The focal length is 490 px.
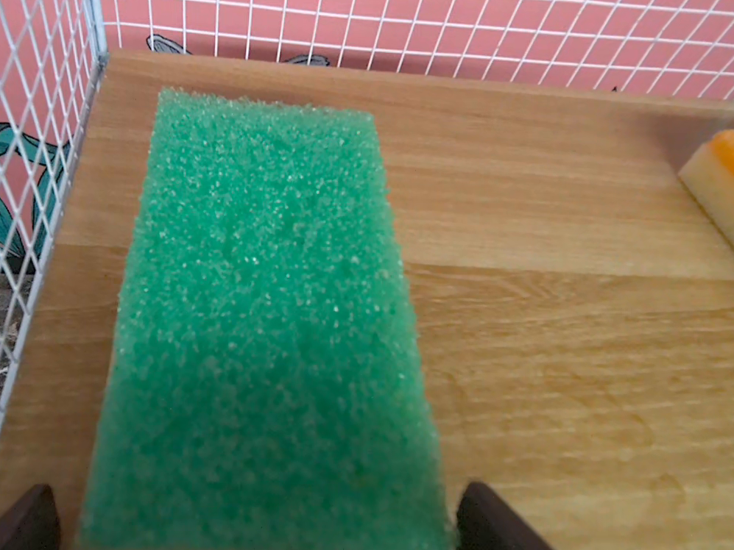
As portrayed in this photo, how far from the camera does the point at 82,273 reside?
121 millimetres

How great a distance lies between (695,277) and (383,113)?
0.111 metres

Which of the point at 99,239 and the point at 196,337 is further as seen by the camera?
the point at 99,239

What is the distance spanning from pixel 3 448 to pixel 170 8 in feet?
1.253

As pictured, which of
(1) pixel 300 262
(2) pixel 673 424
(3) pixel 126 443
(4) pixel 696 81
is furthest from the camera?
(4) pixel 696 81

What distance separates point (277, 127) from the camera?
143 mm

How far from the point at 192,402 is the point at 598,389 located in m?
0.107

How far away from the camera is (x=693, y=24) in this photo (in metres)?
0.503

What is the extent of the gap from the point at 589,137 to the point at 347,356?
155 millimetres

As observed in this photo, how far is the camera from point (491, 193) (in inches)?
7.21

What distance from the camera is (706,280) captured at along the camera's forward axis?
0.186 metres

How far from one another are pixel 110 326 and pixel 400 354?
71mm

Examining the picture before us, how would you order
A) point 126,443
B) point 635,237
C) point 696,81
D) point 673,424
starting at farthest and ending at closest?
point 696,81 → point 635,237 → point 673,424 → point 126,443

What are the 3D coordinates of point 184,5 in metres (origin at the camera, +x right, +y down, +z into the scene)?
(-0.140, -0.195, 0.348)

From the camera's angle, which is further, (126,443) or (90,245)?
(90,245)

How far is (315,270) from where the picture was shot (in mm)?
119

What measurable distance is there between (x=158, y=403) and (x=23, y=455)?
3.5 centimetres

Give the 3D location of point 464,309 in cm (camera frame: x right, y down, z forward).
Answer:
(2.5, 0.8, 15.1)

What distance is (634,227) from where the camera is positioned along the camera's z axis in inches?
7.57

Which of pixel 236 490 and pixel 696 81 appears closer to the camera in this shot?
pixel 236 490

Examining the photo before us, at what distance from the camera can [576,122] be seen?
0.221m

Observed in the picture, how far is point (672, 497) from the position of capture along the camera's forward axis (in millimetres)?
139

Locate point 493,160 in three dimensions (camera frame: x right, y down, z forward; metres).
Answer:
(0.043, -0.040, 0.194)
